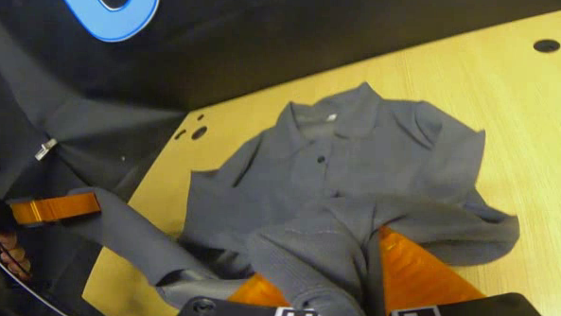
Operator: Pixel x=337, y=243 — depth?
Robot: Approximately 0.134 metres
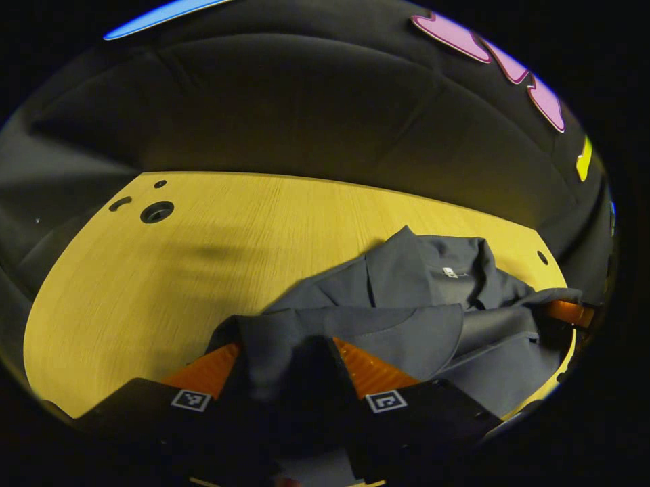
Operator: The wooden table seen at x=162, y=284 — depth?
Robot: Approximately 0.166 metres
